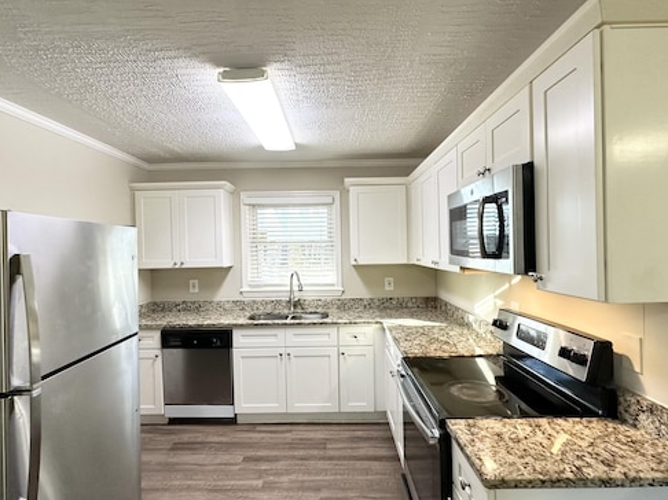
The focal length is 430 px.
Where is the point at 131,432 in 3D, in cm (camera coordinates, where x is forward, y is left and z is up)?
(214, 102, -92)

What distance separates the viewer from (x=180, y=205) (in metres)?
3.98

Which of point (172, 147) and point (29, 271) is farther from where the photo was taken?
point (172, 147)

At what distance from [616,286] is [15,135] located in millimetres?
3113

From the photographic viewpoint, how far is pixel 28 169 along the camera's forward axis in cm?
265

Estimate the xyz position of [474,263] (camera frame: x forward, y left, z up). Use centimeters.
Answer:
(197, -65, -6)

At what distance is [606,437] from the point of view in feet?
4.53

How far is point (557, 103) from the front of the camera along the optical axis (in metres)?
1.33

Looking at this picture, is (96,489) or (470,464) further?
(96,489)

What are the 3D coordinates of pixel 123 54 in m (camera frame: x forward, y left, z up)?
(1.87, 0.93, 0.86)

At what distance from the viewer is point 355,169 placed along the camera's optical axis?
4277 mm

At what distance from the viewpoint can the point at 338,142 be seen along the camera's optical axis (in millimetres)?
3487

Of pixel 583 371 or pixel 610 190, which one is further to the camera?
pixel 583 371

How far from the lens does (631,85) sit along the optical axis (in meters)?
1.14

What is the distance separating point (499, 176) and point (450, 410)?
0.93 metres

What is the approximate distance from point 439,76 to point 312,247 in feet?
7.86

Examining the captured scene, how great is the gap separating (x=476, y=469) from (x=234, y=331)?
8.91 ft

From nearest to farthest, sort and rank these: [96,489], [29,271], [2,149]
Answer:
1. [29,271]
2. [96,489]
3. [2,149]

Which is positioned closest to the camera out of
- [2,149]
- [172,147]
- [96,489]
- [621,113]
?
[621,113]

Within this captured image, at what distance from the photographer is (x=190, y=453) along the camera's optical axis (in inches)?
125

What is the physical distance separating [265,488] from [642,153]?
2.67 meters

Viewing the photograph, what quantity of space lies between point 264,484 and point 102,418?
51.7 inches

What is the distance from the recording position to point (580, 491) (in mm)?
1172
